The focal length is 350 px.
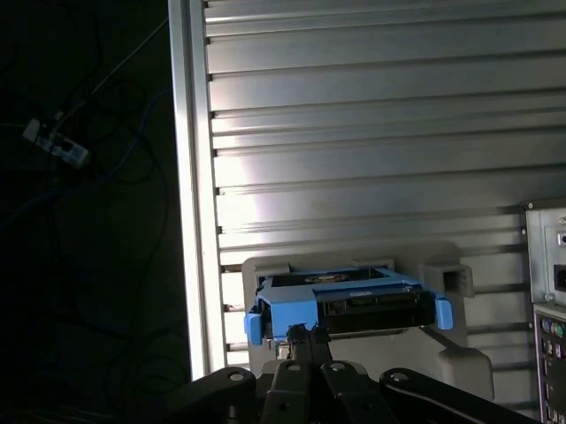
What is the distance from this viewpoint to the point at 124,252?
3.777 ft

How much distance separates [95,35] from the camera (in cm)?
118.2

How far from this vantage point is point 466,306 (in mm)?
348

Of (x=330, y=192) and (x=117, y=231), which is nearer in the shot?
(x=330, y=192)

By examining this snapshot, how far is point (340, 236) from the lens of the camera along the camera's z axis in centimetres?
35.1

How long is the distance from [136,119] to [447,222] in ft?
3.626

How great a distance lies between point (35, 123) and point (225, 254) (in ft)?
3.762

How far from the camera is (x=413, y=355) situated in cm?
34.2

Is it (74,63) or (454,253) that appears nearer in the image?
(454,253)

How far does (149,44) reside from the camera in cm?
118.3

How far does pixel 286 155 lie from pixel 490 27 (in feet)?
0.819

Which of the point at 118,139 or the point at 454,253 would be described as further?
the point at 118,139

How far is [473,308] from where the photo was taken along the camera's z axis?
348mm

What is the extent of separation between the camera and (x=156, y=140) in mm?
1170

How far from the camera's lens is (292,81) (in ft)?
1.170

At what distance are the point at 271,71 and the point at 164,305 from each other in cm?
97.8

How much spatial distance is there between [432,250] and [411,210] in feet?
0.146

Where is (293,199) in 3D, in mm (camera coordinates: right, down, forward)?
(10, -17, 353)

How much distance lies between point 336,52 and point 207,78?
0.135 metres

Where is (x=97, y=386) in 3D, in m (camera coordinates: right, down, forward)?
(-0.610, 0.561, 1.140)

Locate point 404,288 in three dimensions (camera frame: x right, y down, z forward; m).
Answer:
(0.074, 0.044, 0.213)
